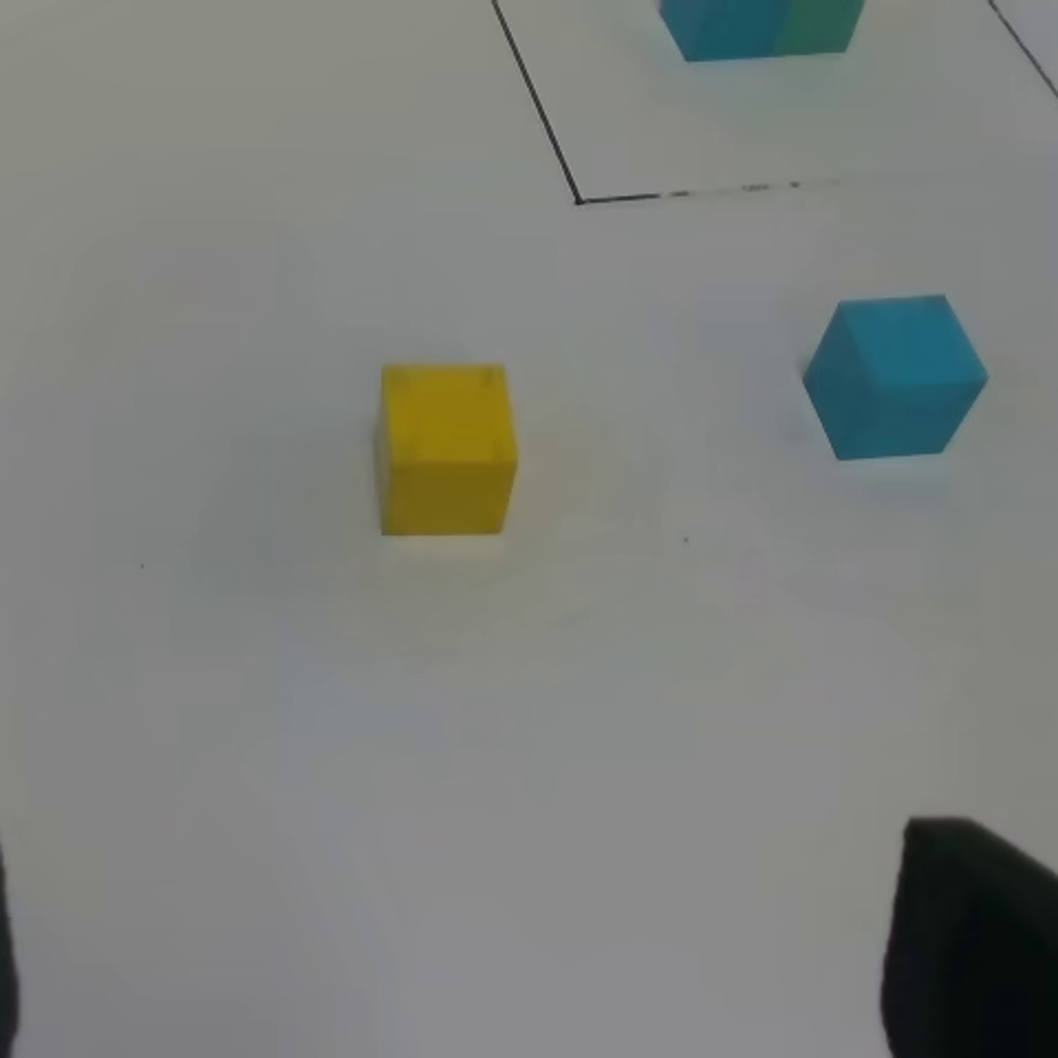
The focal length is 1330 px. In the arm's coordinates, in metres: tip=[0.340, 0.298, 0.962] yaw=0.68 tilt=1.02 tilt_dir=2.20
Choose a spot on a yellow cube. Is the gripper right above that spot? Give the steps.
Yellow cube: at (448, 452)
Going straight down, the gripper lands: below the picture
Gap right in the picture ~ 0.021 m
Gap up in the picture ~ 0.211 m
Picture right, in the arm's axes = (cos(yaw), sin(yaw)) = (cos(0.68), sin(0.68)) = (0.778, 0.629)
Picture up, in the arm's axes = (-sin(yaw), cos(yaw)) = (-0.629, 0.778)
Move = gap right * picture right + gap up * picture up = 0.021 * (0.778, 0.629) + 0.211 * (-0.629, 0.778) = (-0.116, 0.177) m
New position = tip + move = (0.340, 0.298) + (-0.116, 0.177) = (0.224, 0.475) m
Distance to move = sqrt((-0.116)**2 + 0.177**2) = 0.212 m
Lined up (within 0.02 m)? 0.212 >= 0.02, so no
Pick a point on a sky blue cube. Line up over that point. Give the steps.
Sky blue cube: at (893, 380)
Going straight down, the gripper lands: below the picture
Gap right in the picture ~ 0.171 m
Gap up in the picture ~ 0.253 m
Picture right, in the arm's axes = (cos(yaw), sin(yaw)) = (cos(0.68), sin(0.68)) = (0.778, 0.629)
Picture up, in the arm's axes = (-sin(yaw), cos(yaw)) = (-0.629, 0.778)
Move = gap right * picture right + gap up * picture up = 0.171 * (0.778, 0.629) + 0.253 * (-0.629, 0.778) = (-0.026, 0.304) m
New position = tip + move = (0.340, 0.298) + (-0.026, 0.304) = (0.314, 0.602) m
Distance to move = sqrt((-0.026)**2 + 0.304**2) = 0.305 m
Lined up before the move (within 0.02 m)? 0.305 >= 0.02, so no
